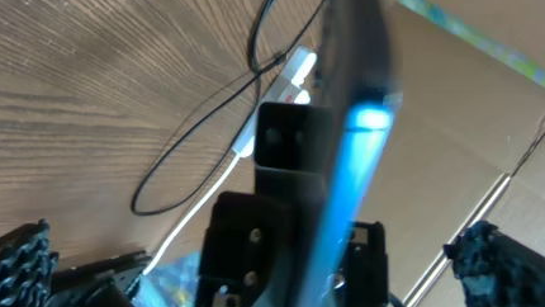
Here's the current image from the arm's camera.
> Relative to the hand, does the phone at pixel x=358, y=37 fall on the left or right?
right
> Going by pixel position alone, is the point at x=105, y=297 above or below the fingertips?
below
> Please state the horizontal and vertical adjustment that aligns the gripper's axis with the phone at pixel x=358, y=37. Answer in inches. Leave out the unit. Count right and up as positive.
0.9, 1.9
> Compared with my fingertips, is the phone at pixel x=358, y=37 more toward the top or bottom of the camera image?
top
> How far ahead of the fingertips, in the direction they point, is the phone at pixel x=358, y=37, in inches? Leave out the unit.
0.3
